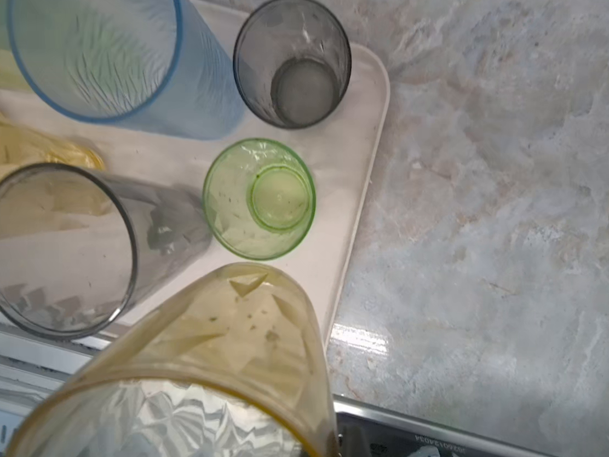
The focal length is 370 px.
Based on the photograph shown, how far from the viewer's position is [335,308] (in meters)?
0.32

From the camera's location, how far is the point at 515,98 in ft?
0.95

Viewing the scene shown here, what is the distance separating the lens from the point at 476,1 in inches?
11.37

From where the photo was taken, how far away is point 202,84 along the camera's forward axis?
0.22 metres

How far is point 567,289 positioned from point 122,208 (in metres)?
0.34

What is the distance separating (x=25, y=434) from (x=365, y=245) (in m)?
0.26

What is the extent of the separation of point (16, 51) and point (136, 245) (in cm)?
10.0

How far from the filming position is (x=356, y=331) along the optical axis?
325 millimetres

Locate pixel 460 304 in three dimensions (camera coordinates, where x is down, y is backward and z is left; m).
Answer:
(0.062, -0.311, -0.138)

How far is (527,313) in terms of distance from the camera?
30.4cm

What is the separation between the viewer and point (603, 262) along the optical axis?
29.2 cm

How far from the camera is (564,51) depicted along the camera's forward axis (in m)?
0.28

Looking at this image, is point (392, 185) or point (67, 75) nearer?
point (67, 75)

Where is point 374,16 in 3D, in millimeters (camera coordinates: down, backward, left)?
(-161, -300, -58)

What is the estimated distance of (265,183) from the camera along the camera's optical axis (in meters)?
0.32

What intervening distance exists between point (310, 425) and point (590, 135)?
0.33m

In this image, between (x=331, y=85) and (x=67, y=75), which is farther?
(x=331, y=85)

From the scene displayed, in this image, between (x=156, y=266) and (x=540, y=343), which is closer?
(x=156, y=266)

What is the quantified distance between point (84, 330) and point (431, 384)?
0.27 metres

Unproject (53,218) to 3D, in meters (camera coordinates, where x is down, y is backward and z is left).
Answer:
(-0.005, -0.221, 0.139)

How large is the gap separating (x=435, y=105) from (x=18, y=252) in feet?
0.97
